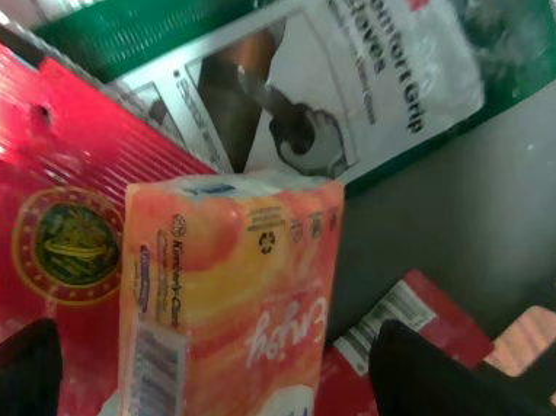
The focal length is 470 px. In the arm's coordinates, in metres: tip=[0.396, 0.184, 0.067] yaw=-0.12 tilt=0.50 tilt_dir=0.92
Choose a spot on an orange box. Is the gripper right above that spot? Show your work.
Orange box: at (230, 243)
Where the gripper would land: (208, 346)
Offset right in the picture ≈ -0.001 m
Offset up in the picture ≈ 0.024 m
Picture right, in the arm's axes = (cos(yaw), sin(yaw)) = (cos(-0.12), sin(-0.12)) = (0.993, -0.120)
Picture up, in the arm's axes = (-sin(yaw), cos(yaw)) = (0.120, 0.993)
Move = offset right × picture right + offset up × picture up = -0.001 × (0.993, -0.120) + 0.024 × (0.120, 0.993) = (0.002, 0.024) m
Goal = tip + move = (0.396, 0.184) + (0.002, 0.024) = (0.398, 0.208) m
Length of the move = √(0.002² + 0.024²) = 0.024 m
Lined up (within 0.02 m)? 0.024 ≥ 0.02, so no
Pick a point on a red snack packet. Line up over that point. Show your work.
Red snack packet: at (415, 303)
Where the gripper would land: (208, 346)
Offset right in the picture ≈ 0.079 m
Offset up in the picture ≈ -0.007 m, ignoring height (the point only appears above the landing spot because of the viewpoint)
Picture right, in the arm's axes = (cos(yaw), sin(yaw)) = (cos(-0.12), sin(-0.12)) = (0.993, -0.120)
Picture up, in the arm's axes = (-sin(yaw), cos(yaw)) = (0.120, 0.993)
Move = offset right × picture right + offset up × picture up = 0.079 × (0.993, -0.120) + (-0.007) × (0.120, 0.993) = (0.078, -0.016) m
Goal = tip + move = (0.396, 0.184) + (0.078, -0.016) = (0.474, 0.168) m
Length of the move = √(0.078² + (-0.016)²) = 0.080 m
Lined up already (within 0.02 m)? 0.080 ≥ 0.02, so no
